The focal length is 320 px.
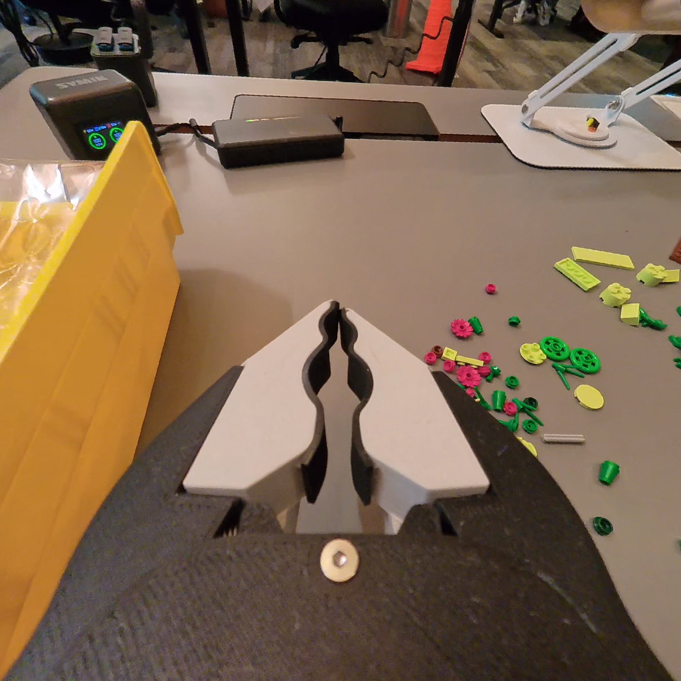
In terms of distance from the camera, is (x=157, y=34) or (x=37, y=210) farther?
(x=157, y=34)

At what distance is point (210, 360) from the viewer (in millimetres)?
199

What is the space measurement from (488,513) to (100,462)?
14.5 centimetres

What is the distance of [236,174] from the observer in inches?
12.55

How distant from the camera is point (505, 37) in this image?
3.18 m

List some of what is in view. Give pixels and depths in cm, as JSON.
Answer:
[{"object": "yellow bin", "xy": [99, 311], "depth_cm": 12.6}]

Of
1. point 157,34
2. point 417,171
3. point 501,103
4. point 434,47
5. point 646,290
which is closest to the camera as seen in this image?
point 646,290

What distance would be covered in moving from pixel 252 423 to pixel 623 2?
0.40 metres

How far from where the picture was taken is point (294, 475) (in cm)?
6.8

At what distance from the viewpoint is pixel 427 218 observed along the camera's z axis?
29.7cm

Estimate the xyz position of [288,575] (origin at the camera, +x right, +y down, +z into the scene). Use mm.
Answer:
(-8, 36, 48)

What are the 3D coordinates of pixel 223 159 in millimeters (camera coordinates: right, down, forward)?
(-113, -175, 315)

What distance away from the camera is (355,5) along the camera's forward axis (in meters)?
1.54

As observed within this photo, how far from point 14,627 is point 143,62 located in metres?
0.48

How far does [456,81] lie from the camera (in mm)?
2415

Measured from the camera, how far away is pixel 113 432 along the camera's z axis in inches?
5.56

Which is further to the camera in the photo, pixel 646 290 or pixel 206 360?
pixel 646 290

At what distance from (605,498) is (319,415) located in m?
0.18
